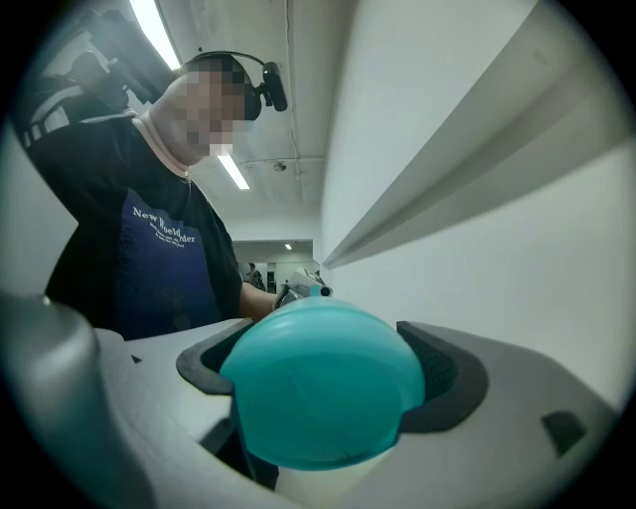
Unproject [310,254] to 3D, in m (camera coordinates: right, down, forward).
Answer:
(-0.461, 0.127, 5.875)

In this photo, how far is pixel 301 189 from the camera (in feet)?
10.301

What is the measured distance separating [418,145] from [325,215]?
2.047 metres

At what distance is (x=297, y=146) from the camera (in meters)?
1.971

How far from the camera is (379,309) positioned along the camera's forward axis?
34.32 inches

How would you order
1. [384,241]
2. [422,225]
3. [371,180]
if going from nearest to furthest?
[422,225] < [371,180] < [384,241]

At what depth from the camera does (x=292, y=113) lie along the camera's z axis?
134.4 centimetres

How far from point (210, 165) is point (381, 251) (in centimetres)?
349.4

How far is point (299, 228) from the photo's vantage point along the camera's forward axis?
364.7cm

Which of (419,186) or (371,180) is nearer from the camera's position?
(419,186)

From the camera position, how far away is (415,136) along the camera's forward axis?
27.4cm

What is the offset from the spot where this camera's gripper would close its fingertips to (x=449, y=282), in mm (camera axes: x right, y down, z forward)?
(390, 44, 262)

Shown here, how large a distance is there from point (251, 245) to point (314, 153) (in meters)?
4.815

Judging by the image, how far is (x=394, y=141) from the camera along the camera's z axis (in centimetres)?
37.0

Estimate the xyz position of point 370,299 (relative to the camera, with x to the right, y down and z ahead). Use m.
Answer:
(0.342, 0.350, 1.020)

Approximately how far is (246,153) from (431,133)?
111.56 inches

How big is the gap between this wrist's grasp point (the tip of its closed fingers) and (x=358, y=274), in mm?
1225

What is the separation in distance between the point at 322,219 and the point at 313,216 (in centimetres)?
93.7

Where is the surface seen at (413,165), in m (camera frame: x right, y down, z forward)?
(0.238, -0.222, 0.326)

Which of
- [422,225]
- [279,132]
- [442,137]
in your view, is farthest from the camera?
[279,132]

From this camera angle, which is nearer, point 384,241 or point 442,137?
point 442,137

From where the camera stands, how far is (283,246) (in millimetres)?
5885

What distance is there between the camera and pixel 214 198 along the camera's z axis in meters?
3.562

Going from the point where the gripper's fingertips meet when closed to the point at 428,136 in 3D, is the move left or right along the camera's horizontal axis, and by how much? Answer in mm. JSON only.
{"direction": "right", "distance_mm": 235}

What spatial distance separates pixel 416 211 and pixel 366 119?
1.562ft

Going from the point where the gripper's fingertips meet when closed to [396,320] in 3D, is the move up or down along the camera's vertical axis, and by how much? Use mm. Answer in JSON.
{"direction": "down", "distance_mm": 297}

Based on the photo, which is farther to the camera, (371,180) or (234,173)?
(234,173)
